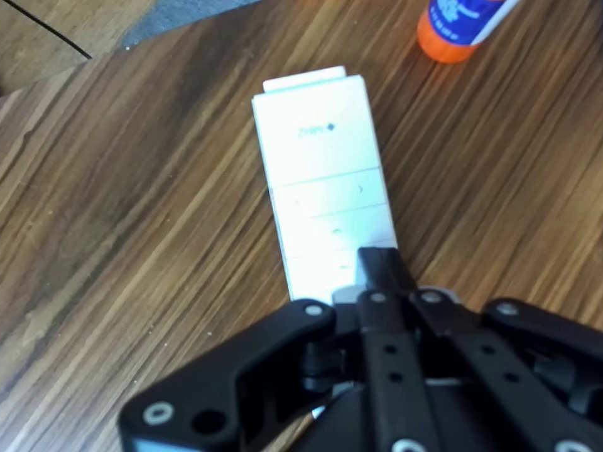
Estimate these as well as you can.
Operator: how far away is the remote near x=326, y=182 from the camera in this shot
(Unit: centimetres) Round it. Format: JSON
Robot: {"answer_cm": 18}
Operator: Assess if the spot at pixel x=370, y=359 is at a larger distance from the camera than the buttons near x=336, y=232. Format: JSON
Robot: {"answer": false}
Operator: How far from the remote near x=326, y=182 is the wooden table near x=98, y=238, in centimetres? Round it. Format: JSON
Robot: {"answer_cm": 10}
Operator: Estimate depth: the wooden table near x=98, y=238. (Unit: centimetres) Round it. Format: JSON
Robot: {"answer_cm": 19}
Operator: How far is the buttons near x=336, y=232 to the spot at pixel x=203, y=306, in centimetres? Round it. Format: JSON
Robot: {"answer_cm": 6}
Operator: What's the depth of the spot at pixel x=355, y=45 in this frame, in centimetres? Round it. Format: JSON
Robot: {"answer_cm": 20}
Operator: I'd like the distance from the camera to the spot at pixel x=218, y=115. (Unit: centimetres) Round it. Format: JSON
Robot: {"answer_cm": 19}
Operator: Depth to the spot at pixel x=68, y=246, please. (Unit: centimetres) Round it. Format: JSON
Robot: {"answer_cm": 19}
